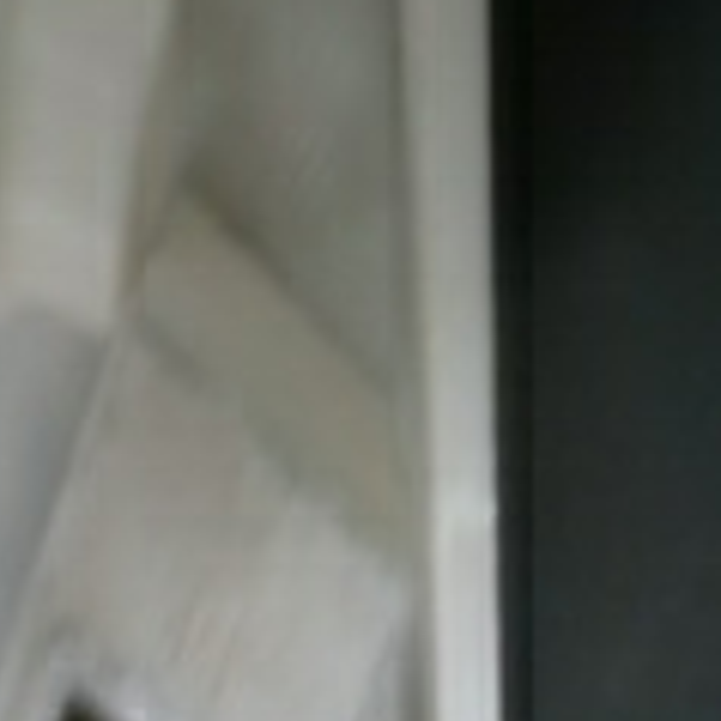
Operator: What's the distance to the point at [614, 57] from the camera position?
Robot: around 118 millimetres
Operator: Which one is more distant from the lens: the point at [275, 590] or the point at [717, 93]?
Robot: the point at [717, 93]
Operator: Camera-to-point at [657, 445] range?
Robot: around 127 millimetres
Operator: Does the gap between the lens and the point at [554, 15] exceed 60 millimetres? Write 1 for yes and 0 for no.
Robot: 1
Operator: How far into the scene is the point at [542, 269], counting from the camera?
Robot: around 122 millimetres
